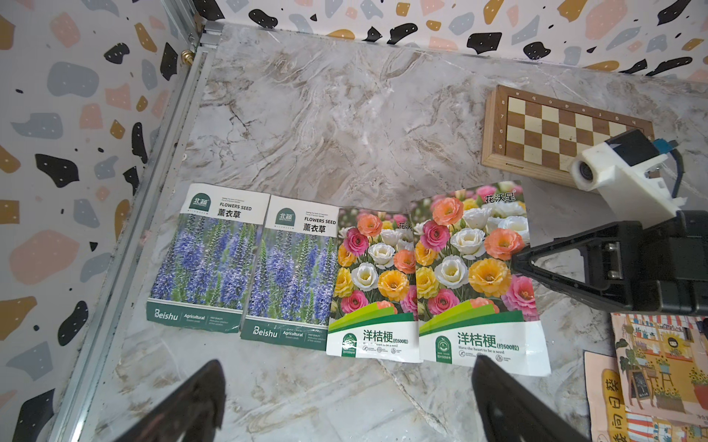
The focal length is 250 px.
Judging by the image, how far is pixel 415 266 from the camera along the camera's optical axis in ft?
1.051

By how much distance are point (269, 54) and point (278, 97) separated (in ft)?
0.289

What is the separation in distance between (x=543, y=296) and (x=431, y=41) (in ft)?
1.438

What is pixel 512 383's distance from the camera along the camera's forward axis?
0.078 meters

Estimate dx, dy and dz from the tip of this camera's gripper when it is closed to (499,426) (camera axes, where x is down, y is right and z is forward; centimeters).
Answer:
(0.9, 4.8, -1.5)

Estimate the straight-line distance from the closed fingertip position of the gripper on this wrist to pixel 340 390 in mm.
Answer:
219

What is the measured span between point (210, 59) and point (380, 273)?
0.434 m

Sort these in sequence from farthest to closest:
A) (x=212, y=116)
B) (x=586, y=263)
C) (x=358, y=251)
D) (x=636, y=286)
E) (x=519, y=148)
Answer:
1. (x=212, y=116)
2. (x=519, y=148)
3. (x=358, y=251)
4. (x=586, y=263)
5. (x=636, y=286)

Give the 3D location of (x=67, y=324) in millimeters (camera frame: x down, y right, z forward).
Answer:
(108, -349, 306)

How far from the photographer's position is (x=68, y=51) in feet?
0.935

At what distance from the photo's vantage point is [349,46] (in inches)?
17.17

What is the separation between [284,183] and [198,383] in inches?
11.64

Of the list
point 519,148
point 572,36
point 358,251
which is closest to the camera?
point 358,251

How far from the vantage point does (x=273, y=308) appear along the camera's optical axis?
0.984 ft

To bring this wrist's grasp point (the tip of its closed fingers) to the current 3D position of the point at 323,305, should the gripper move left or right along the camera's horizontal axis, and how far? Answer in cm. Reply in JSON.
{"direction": "left", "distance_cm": 3.3}

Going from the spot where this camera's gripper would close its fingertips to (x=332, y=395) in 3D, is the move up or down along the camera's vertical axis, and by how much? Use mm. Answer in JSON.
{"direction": "down", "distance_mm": 122}

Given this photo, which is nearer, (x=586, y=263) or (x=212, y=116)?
(x=586, y=263)

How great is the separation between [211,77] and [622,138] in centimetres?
51.8

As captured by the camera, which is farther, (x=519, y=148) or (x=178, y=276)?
(x=519, y=148)

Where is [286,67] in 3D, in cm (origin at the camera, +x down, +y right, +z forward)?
(-25.5, -10.6, 41.5)

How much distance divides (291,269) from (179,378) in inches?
6.35

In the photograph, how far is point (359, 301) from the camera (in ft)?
0.999

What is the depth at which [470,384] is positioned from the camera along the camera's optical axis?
287mm

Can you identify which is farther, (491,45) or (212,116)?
(491,45)

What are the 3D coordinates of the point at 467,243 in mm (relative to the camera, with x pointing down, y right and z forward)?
(13, 122, 259)

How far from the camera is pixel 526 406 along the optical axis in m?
0.069

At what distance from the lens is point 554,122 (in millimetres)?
370
